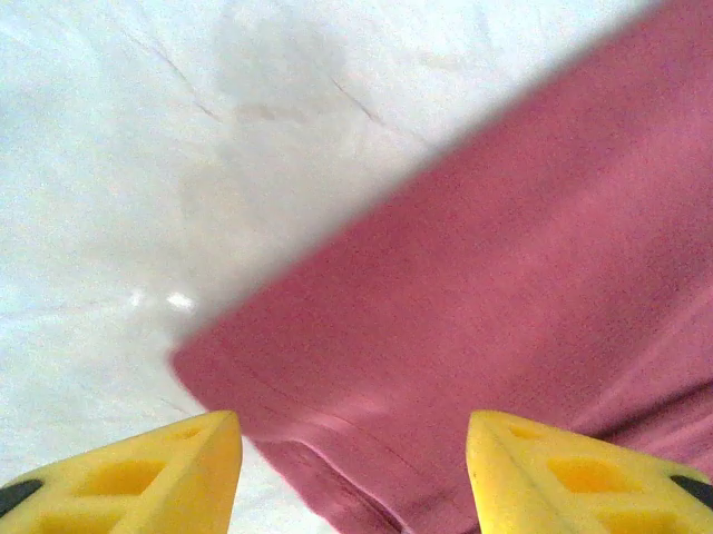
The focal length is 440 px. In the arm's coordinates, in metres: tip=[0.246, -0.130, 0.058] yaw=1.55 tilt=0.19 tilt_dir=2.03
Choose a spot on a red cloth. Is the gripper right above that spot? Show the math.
Red cloth: at (530, 280)
Going straight down, the gripper lands at: (328, 337)
Error right in the picture ≈ 0.063 m
Error up in the picture ≈ 0.013 m
Picture right, in the arm's axes = (cos(yaw), sin(yaw)) = (cos(1.55), sin(1.55)) = (0.021, 1.000)
Picture up, in the arm's axes = (-sin(yaw), cos(yaw)) = (-1.000, 0.021)
Move = error right * picture right + error up * picture up = 0.063 * (0.021, 1.000) + 0.013 * (-1.000, 0.021) = (-0.012, 0.063) m
Goal = tip + move = (0.246, -0.130) + (-0.012, 0.063) = (0.234, -0.067) m
Distance to move = sqrt((-0.012)^2 + 0.063^2) = 0.064 m
Lined up (within 0.02 m)? 0.064 >= 0.02, so no
